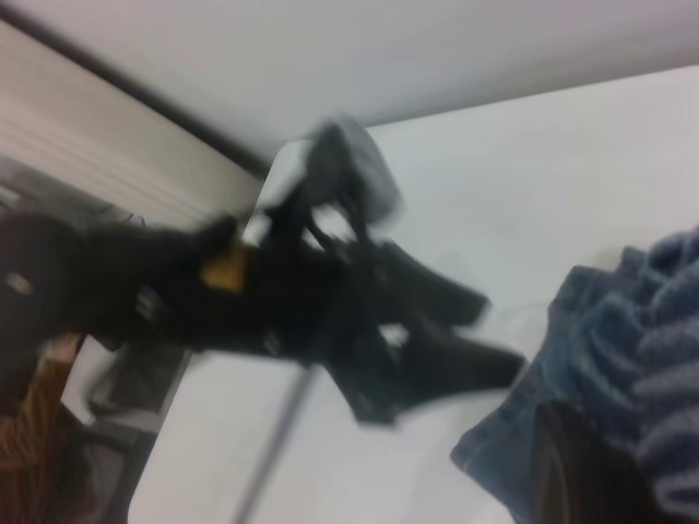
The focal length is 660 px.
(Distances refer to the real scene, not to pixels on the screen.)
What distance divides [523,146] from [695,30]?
153mm

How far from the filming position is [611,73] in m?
0.580

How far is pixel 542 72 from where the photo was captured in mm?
611

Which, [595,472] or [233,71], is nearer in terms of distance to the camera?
[595,472]

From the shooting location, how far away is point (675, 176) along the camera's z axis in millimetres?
453

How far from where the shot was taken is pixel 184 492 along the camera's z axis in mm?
861

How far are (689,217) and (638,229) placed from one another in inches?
1.38

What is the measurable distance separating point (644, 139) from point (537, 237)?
0.342ft

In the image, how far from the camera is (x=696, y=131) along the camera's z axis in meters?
0.454

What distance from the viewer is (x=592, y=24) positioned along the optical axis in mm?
532

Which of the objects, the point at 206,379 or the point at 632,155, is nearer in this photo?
the point at 632,155

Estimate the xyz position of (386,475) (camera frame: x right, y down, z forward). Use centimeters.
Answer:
(3.7, 17.9, 57.3)

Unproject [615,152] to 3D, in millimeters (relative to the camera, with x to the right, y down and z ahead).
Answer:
(204, -86, 502)

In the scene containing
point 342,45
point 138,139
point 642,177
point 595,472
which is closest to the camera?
point 595,472

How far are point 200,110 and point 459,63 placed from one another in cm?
44.8

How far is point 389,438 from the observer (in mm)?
586

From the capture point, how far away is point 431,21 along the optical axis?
1.946 ft

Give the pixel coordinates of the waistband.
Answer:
[655, 360]
